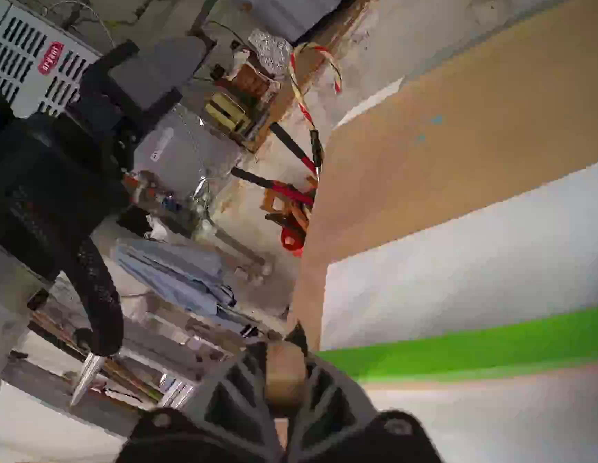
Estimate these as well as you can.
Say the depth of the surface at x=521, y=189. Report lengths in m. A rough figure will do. 0.22 meters.
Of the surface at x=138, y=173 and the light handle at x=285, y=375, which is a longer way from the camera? The surface at x=138, y=173.
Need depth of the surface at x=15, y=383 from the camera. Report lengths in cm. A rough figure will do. 85 centimeters.
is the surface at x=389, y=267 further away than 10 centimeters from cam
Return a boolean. True
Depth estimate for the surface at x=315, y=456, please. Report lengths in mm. 64 millimeters.
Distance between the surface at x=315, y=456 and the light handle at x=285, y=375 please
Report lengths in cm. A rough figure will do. 4 centimeters.
